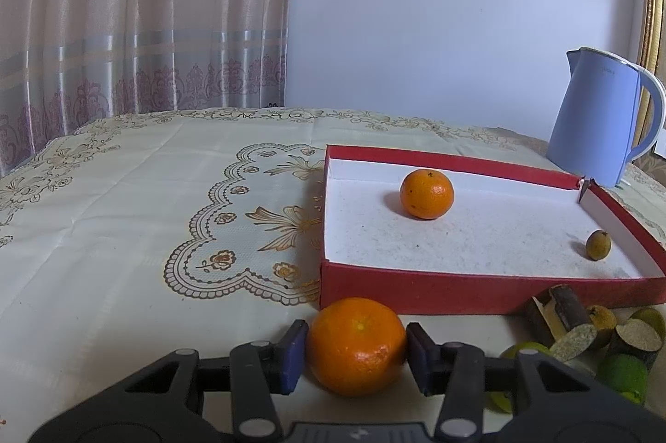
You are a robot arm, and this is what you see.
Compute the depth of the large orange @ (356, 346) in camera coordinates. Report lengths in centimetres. It's roughly 12.7 centimetres from the lens.
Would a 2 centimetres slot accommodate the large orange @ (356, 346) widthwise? No.
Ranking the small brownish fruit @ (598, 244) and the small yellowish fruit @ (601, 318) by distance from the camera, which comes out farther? the small brownish fruit
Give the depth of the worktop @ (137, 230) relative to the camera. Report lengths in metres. The depth is 0.228 metres.
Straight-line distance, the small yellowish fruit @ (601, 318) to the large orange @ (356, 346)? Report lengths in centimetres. Approximately 15.4 centimetres.
